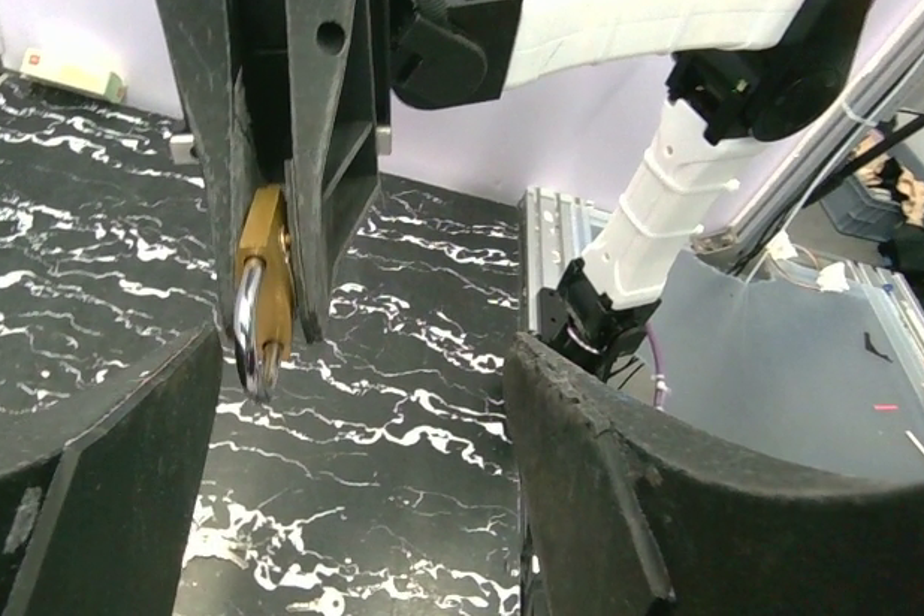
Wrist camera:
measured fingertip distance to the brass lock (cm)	2.5
